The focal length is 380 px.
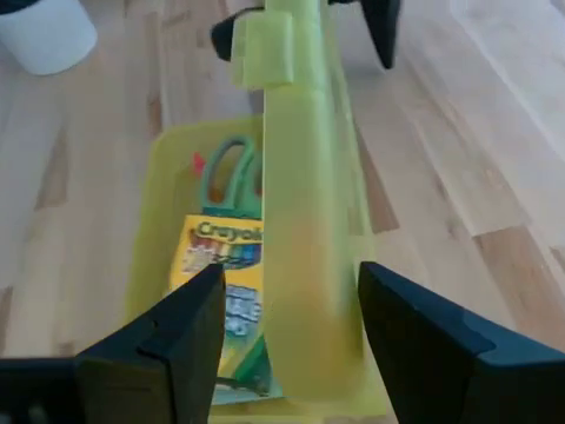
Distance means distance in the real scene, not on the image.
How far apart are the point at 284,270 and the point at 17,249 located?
1.026 feet

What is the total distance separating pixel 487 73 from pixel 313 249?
0.333 metres

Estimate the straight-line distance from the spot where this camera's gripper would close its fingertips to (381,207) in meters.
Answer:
0.199

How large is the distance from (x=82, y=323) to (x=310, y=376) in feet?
0.789

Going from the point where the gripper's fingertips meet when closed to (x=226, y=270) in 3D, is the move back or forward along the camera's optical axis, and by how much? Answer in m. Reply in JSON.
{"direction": "forward", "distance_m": 0.121}

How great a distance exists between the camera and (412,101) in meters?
0.344

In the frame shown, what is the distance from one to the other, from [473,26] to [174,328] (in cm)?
42.9

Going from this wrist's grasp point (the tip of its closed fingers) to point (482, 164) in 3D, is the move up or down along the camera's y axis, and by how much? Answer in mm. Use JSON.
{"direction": "up", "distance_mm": 56}

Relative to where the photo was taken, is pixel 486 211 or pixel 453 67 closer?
pixel 486 211

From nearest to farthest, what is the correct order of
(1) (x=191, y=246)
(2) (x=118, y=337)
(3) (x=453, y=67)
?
(2) (x=118, y=337) < (1) (x=191, y=246) < (3) (x=453, y=67)

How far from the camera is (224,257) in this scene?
0.235 m

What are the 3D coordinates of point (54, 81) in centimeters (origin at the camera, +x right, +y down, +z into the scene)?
(-26.2, -14.9, 42.1)

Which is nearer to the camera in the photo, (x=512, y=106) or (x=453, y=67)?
(x=512, y=106)

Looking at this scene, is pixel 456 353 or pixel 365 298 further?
pixel 365 298

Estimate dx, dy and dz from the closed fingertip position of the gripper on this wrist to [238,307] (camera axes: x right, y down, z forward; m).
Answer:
(-0.031, 0.037, 0.109)

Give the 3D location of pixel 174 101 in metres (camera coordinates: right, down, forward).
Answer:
(-0.109, -0.111, 0.380)

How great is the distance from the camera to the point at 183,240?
9.65 inches

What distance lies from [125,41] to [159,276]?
0.312 metres

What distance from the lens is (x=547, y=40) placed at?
36.1 centimetres

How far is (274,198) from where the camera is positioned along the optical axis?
4.21 inches

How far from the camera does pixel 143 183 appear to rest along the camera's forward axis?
333 millimetres

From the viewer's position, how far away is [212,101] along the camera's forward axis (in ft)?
1.226

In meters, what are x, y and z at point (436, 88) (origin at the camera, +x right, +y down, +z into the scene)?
(0.137, -0.110, 0.347)

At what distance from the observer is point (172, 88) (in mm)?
391

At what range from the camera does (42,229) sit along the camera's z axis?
31.9 cm

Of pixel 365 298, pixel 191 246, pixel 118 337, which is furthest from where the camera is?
pixel 191 246

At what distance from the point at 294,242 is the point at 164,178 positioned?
24.5 cm
